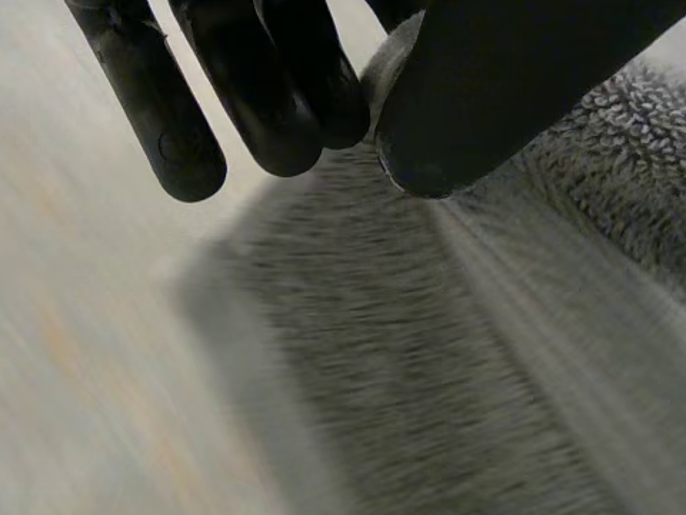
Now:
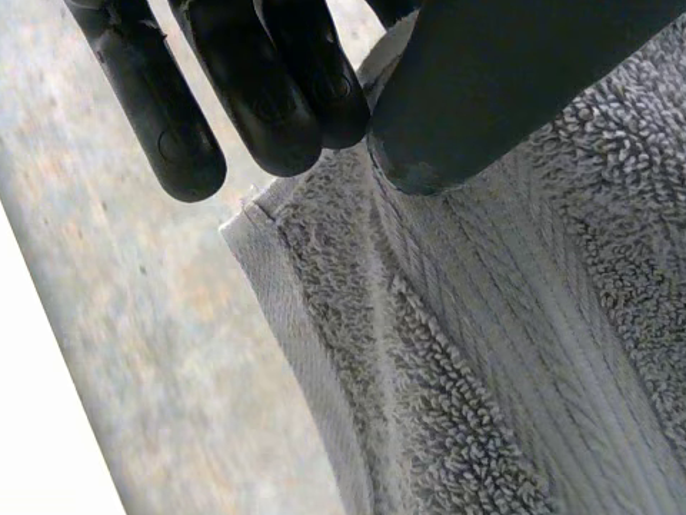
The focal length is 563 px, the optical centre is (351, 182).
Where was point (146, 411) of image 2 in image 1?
out of view
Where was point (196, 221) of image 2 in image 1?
[88, 452]
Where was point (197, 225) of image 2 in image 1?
[90, 458]
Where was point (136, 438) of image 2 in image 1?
out of view
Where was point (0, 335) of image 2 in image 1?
out of view
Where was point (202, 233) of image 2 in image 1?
[96, 471]
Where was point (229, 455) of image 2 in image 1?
out of view
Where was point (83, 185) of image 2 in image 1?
out of view
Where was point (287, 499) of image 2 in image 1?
out of view
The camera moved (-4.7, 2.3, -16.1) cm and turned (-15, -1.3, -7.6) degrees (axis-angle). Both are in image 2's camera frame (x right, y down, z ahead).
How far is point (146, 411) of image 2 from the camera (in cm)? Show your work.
Same point in image 1: out of view, so can't triangulate
Depth by eye ≈ 65.4 cm
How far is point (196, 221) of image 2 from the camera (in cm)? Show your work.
Same point in image 1: (88, 452)
Lens distortion: small
With the camera's turn undone = (88, 452) rotated by (15, 1.3, 7.6) degrees = (101, 254)
Shift in x = 101 - 196 = -95 px
Pixels from centre = 101 - 351 = -250 px
Depth = (focal length · move right - pixels from centre · move ahead) / shift = (563 · (-4.7) - (-250) · (-16.1)) / (-95) = (-2646.1 - 4025) / (-95) = -6671.1 / (-95) = 70.2 cm
